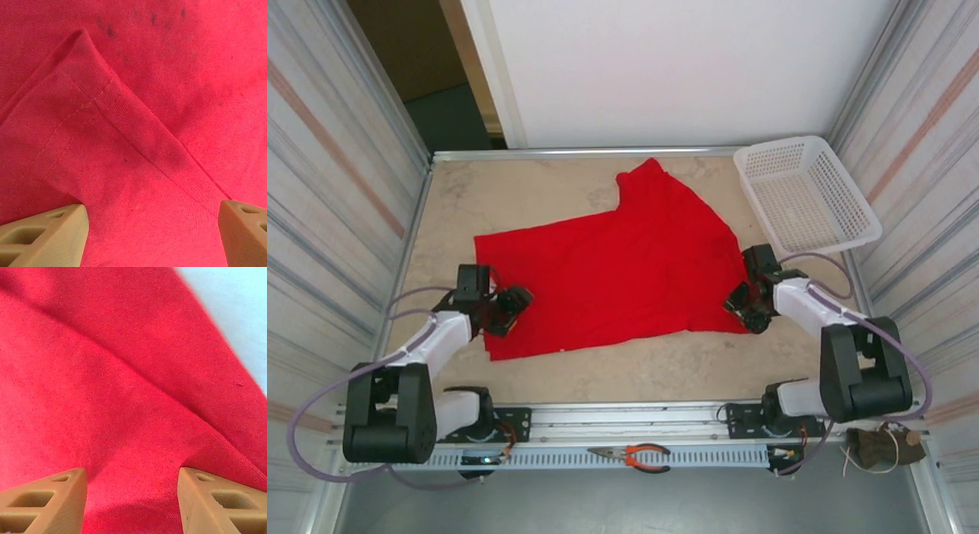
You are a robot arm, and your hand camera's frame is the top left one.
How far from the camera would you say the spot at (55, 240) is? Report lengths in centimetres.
about 7 centimetres
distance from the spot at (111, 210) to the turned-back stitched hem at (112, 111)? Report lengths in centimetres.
about 4 centimetres
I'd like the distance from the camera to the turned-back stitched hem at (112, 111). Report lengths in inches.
about 3 inches
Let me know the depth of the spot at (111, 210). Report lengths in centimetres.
about 9 centimetres
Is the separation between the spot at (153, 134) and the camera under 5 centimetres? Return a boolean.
false
